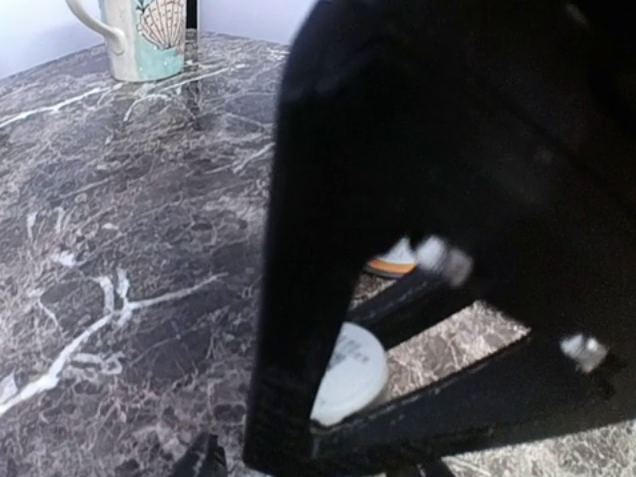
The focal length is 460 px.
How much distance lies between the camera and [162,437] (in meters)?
0.13

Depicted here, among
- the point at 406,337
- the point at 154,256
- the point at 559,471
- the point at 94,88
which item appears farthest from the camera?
the point at 94,88

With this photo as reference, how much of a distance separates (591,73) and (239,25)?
671 mm

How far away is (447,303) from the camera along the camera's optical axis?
10.0 cm

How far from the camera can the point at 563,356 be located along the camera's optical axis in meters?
0.06

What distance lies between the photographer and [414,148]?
0.03 m

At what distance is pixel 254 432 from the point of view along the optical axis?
0.07 m

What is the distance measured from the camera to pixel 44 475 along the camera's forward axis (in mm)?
115

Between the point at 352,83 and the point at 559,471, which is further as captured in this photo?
the point at 559,471

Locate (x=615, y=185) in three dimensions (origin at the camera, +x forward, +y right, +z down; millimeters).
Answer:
(29, 22, -4)

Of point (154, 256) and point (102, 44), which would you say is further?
point (102, 44)

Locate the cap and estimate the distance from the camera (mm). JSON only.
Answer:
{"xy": [352, 373], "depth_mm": 78}

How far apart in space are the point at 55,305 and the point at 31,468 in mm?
76

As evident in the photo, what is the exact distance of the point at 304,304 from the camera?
4.6cm

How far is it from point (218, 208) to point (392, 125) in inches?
8.53

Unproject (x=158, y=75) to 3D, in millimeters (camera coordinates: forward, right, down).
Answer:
(387, -148, -150)

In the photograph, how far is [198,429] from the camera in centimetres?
13.9

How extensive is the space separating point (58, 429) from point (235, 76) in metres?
0.35
